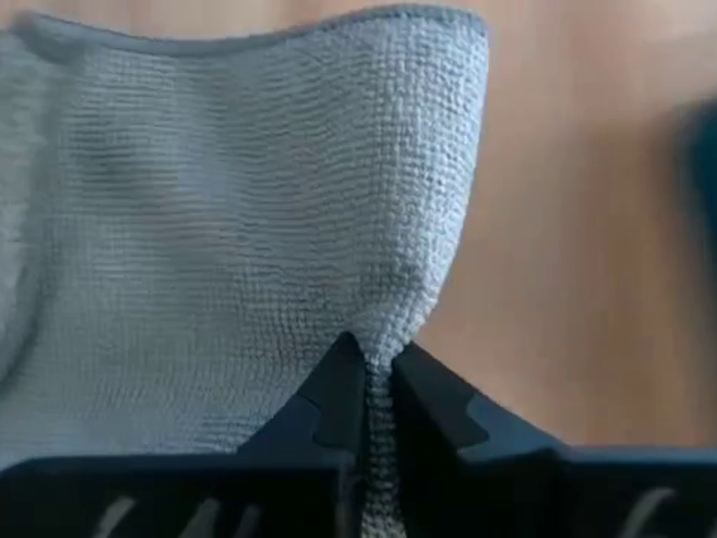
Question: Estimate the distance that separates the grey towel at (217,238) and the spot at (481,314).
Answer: 8.4 centimetres

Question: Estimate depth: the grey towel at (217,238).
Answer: 12.6 centimetres

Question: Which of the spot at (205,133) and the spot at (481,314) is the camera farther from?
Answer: the spot at (481,314)

